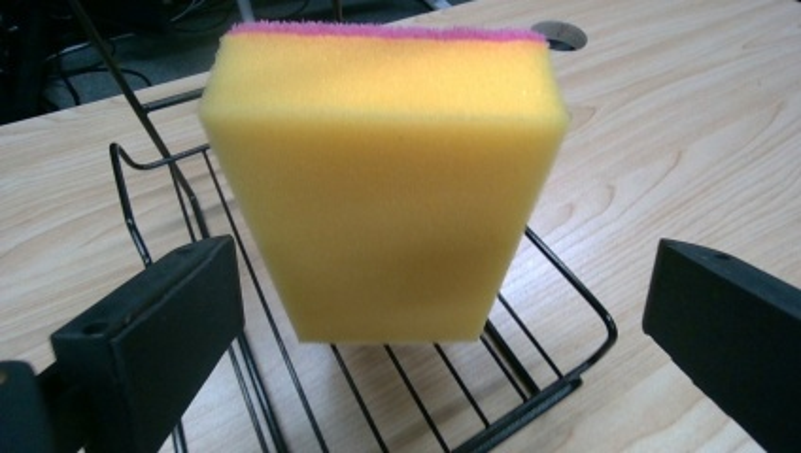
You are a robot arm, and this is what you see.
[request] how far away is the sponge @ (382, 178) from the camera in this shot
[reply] 8.6 cm
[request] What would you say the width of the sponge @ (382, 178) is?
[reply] 6.7 cm
